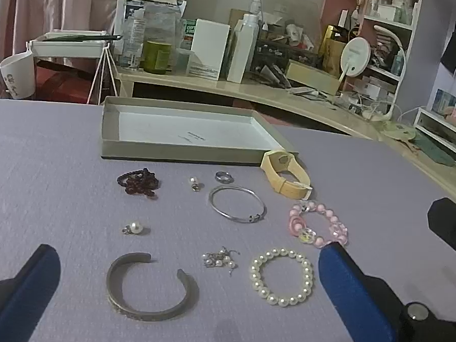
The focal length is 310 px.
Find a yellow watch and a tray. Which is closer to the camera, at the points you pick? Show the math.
Yellow watch: pixel (275, 160), depth ≈ 43.7 cm
Tray: pixel (140, 128), depth ≈ 50.9 cm
Compare the depths: 43.7 < 50.9
Answer: yellow watch
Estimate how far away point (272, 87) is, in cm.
109.8
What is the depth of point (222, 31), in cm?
92.2
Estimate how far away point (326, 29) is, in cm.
129.9
